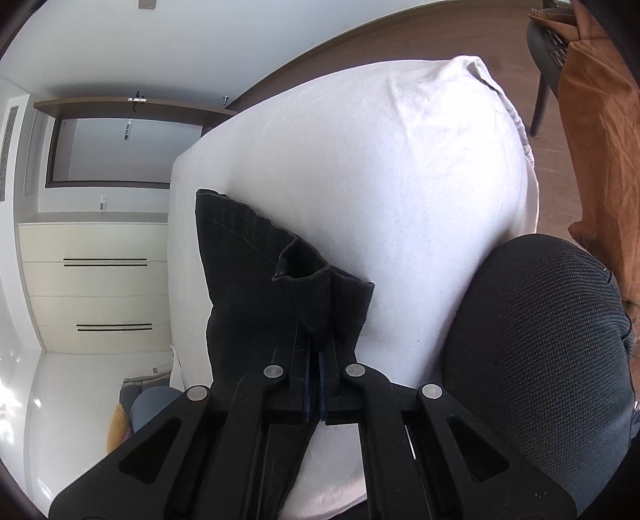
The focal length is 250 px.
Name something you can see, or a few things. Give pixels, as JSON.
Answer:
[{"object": "bed", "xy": [380, 180]}, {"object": "black mesh chair", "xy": [540, 360]}, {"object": "pants", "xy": [272, 288]}, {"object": "orange cloth", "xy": [592, 140]}]

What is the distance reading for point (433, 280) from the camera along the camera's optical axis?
0.368ft

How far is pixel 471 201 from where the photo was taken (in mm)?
101

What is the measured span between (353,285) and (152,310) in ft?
12.851

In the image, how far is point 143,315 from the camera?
303.2cm

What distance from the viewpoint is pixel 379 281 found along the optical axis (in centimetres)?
12.3

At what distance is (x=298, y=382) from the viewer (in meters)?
0.078

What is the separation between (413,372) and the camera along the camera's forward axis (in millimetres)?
122

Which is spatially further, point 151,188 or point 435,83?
point 151,188

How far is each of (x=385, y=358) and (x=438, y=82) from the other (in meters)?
0.154

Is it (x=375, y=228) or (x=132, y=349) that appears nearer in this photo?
(x=375, y=228)

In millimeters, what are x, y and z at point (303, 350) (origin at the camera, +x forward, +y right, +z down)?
(96, -5, 34)

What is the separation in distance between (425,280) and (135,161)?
4.374 metres

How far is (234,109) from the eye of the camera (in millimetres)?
2561

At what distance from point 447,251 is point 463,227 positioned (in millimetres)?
15

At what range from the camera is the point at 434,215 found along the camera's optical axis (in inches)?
4.20

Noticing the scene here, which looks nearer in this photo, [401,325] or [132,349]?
[401,325]

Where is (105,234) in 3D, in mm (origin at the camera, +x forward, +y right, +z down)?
(2319, -2710, -417)
